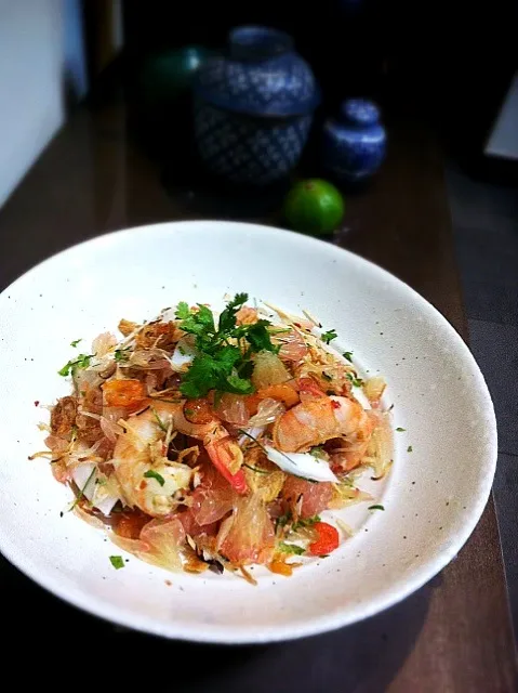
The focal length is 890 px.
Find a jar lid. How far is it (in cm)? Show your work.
Pixel: (259, 76)
Opposite edges: (200, 68), (316, 83)
Apparent size = √((316 − 200)² + (83 − 68)²) = 117 px
Real size ≈ 9.4 cm
Distance from the camera = focal length × real size ÷ apparent size = 890 × 9.4 ÷ 117 = 71.5 cm
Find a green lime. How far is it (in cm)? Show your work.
Pixel: (314, 207)
Opposite edges: (284, 203), (343, 211)
Apparent size = √((343 − 284)² + (211 − 203)²) = 60 px
Real size ≈ 4.6 cm
Distance from the camera = focal length × real size ÷ apparent size = 890 × 4.6 ÷ 60 = 68.2 cm
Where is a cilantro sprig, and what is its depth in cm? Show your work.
Pixel: (222, 349)
Opposite edges: (216, 395), (236, 293)
Apparent size = √((236 − 216)² + (395 − 293)²) = 104 px
Real size ≈ 5.8 cm
Distance from the camera = focal length × real size ÷ apparent size = 890 × 5.8 ÷ 104 = 49.6 cm
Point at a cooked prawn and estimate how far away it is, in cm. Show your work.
Pixel: (154, 463)
Opposite edges: (115, 470), (236, 442)
Apparent size = √((236 − 115)² + (470 − 442)²) = 124 px
Real size ≈ 6.7 cm
Distance from the camera = focal length × real size ÷ apparent size = 890 × 6.7 ÷ 124 = 48.1 cm
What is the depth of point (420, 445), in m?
0.515
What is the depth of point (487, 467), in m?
0.474
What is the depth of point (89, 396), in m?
0.520
